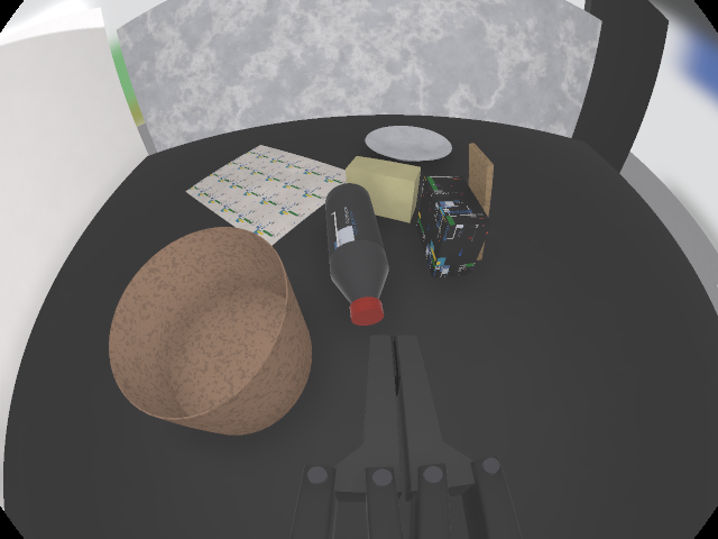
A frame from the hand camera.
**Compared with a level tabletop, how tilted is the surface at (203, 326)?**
0°

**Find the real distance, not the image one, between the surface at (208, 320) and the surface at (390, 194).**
273mm

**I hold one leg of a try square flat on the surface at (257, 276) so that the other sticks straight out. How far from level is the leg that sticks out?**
1°

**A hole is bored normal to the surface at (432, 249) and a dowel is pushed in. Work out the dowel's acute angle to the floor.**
0°

